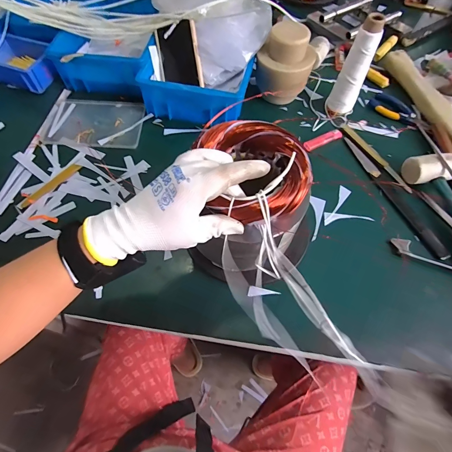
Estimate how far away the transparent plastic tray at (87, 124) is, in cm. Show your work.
Edges: (45, 127), (141, 133)
Real size across the view ≈ 19.1 cm
Size in the image = sqrt((141 - 45)^2 + (133 - 127)^2) = 96 px
Focal length ≈ 290 px
Distance from the camera = focal length * real size / size in the image = 290 * 19.1 / 96 = 57.7 cm
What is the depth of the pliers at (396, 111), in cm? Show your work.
Edges: (371, 98), (419, 122)
Real size across the view ≈ 10.8 cm
Size in the image = sqrt((419 - 371)^2 + (122 - 98)^2) = 54 px
Distance from the camera = focal length * real size / size in the image = 290 * 10.8 / 54 = 58.0 cm
